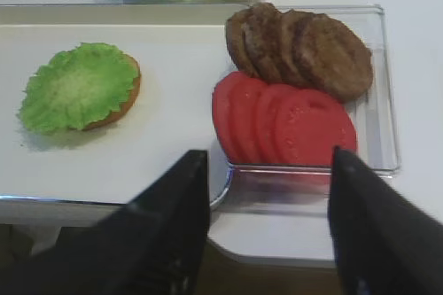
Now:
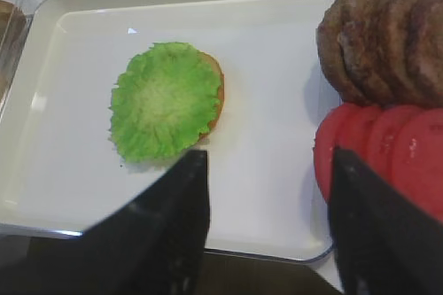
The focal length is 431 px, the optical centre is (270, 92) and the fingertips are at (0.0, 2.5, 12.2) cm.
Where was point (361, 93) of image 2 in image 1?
[257, 72]
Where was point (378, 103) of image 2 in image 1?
[269, 84]
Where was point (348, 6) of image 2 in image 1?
[252, 8]
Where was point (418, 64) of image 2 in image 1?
[301, 51]
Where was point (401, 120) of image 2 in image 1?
[286, 95]
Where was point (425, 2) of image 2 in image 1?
[309, 16]
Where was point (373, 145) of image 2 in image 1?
[261, 105]
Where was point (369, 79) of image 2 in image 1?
[263, 58]
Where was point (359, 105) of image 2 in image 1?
[251, 77]
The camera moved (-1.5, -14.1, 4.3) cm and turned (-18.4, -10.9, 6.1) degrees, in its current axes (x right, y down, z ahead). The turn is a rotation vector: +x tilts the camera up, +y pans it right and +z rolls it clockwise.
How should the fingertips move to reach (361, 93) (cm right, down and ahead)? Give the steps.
In image 1: (257, 72)
Lens distortion: small
With the camera's turn undone = (257, 72) rotated by (18.4, 10.9, -6.1) degrees = (332, -78)
Parallax in y = -78 - 93 = -171 px
Pixels from centre = -78 - 92 = -170 px
Depth = (focal length · move down - pixels from centre · move ahead) / parallax = (431 · (-14.1) - (-170) · 4.3) / (-171) = (-6077.1 - (-731)) / (-171) = -5346.1 / (-171) = 31.3 cm
Right of the camera = (x - centre x) · depth / focal length = (361 - 270) · 31.3 / 431 = 6.6 cm
Down from the camera = (y - centre y) · depth / focal length = (93 - 92) · 31.3 / 431 = 0.1 cm
From the fingertips = (right, down, depth) - fingertips = (6.6, 0.1, 31.3) - (0.0, 2.5, 12.2) = (6.6, -2.4, 19.1) cm
Between the fingers? no
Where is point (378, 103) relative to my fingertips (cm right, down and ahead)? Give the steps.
In image 1: (269, 84)
Lens distortion: small
With the camera's turn undone = (269, 84) rotated by (18.4, 10.9, -6.1) degrees = (346, -66)
Parallax in y = -66 - 103 = -169 px
Pixels from centre = -66 - 92 = -158 px
Depth = (focal length · move down - pixels from centre · move ahead) / parallax = (431 · (-14.1) - (-158) · 4.3) / (-169) = (-6077.1 - (-679.4)) / (-169) = -5397.7 / (-169) = 31.9 cm
Right of the camera = (x - centre x) · depth / focal length = (378 - 270) · 31.9 / 431 = 8.0 cm
Down from the camera = (y - centre y) · depth / focal length = (103 - 92) · 31.9 / 431 = 0.8 cm
From the fingertips = (right, down, depth) - fingertips = (8.0, 0.8, 31.9) - (0.0, 2.5, 12.2) = (8.0, -1.7, 19.7) cm
Between the fingers? no
